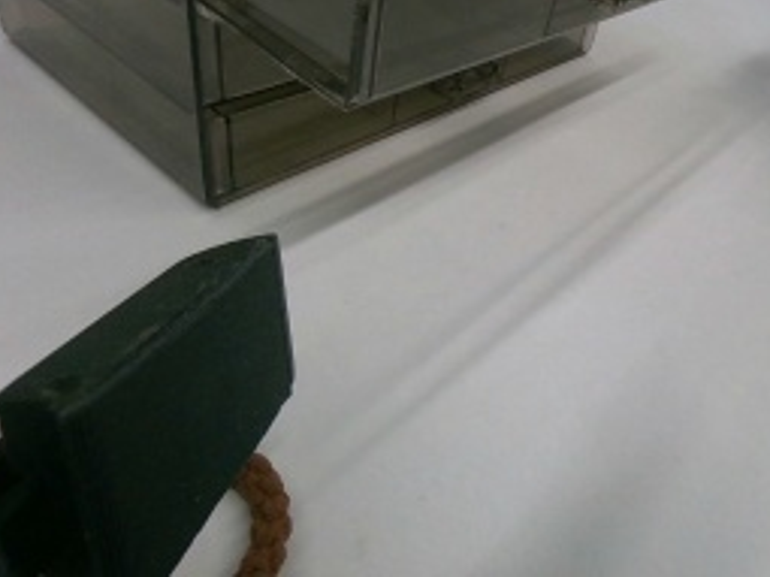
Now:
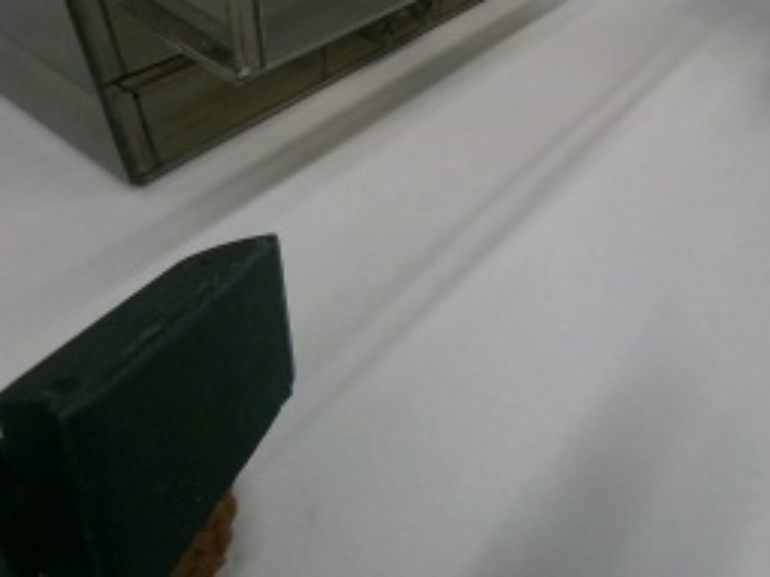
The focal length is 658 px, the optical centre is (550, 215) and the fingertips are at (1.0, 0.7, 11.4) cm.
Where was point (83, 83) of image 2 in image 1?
[184, 103]
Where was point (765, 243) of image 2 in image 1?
out of view
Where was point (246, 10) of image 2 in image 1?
[368, 43]
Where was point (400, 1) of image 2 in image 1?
[482, 57]
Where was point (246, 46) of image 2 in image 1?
[361, 76]
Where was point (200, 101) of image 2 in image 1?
[282, 133]
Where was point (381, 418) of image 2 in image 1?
[435, 455]
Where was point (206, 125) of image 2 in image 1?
[283, 157]
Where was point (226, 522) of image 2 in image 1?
[281, 541]
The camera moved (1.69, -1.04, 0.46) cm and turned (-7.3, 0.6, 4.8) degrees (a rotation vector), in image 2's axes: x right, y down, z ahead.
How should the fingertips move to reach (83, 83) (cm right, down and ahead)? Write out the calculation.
Match in image 1: (184, 103)
Lens distortion: small
With the camera's turn undone = (184, 103) rotated by (7.3, -0.6, -4.8) degrees = (153, 46)
Parallax in x = 153 − 83 = 70 px
Pixels from centre = 153 − 550 = -397 px
Depth = (focal length × move right − pixels from centre × move ahead) / parallax = (658 × 1.69 − (-397) × 0.46) / 70 = (1112.02 − (-182.62)) / 70 = 1294.64 / 70 = 18.5 cm
Right of the camera = (x − centre x) × depth / focal length = (83 − 550) × 18.5 / 658 = -13.1 cm
Down from the camera = (y − centre y) × depth / focal length = (83 − 215) × 18.5 / 658 = -3.7 cm
From the fingertips = (right, down, depth) − fingertips = (-13.1, -3.7, 18.5) − (1.0, 0.7, 11.4) = (-14.1, -4.4, 7.1) cm
Between the fingers? no
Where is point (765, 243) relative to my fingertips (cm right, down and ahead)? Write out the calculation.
Match in image 1: out of view, so can't triangulate
Depth by eye ≈ 24.8 cm
Right of the camera = (x − centre x) × depth / focal length = (765 − 550) × 24.8 / 658 = 8.1 cm
Down from the camera = (y − centre y) × depth / focal length = (243 − 215) × 24.8 / 658 = 1.1 cm
From the fingertips = (right, down, depth) − fingertips = (8.1, 1.1, 24.8) − (1.0, 0.7, 11.4) = (7.1, 0.4, 13.4) cm
Between the fingers? no
